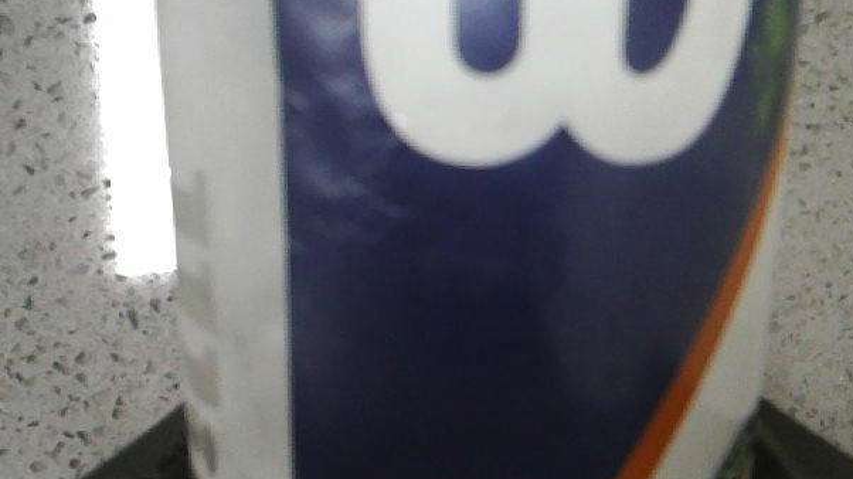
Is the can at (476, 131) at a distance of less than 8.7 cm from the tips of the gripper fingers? yes
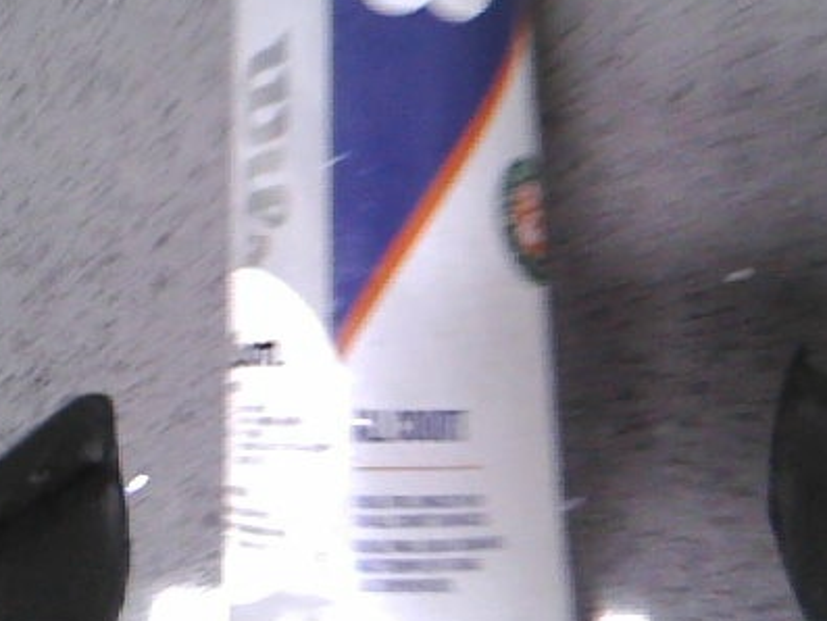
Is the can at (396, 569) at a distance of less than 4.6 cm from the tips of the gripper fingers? no
